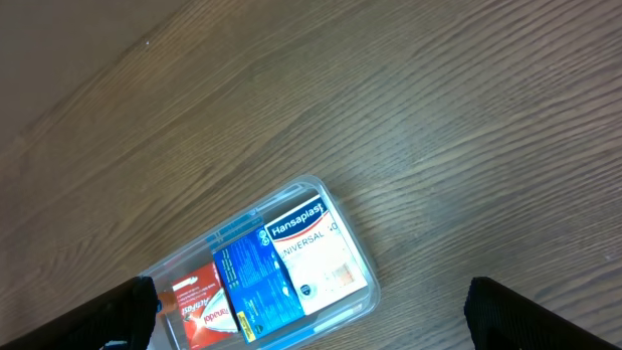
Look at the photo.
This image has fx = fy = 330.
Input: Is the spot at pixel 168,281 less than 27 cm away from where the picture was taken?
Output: no
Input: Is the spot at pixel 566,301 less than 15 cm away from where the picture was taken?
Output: no
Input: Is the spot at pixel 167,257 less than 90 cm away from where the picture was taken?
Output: yes
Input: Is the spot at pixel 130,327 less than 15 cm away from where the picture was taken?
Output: yes
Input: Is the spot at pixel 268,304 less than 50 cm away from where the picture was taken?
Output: yes
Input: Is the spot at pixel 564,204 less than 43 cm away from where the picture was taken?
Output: yes
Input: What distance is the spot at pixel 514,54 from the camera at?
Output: about 34.3 cm
